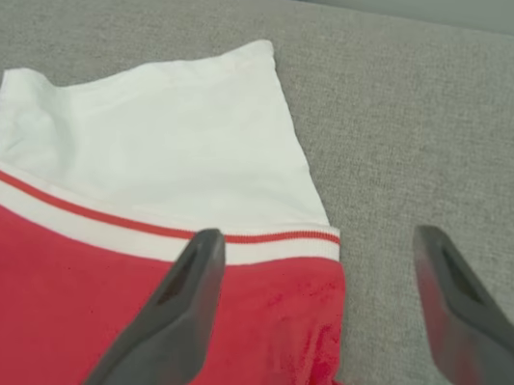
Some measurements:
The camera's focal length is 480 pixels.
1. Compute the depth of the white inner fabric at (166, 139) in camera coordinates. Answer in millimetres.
213 mm.
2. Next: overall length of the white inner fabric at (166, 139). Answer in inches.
5 in.
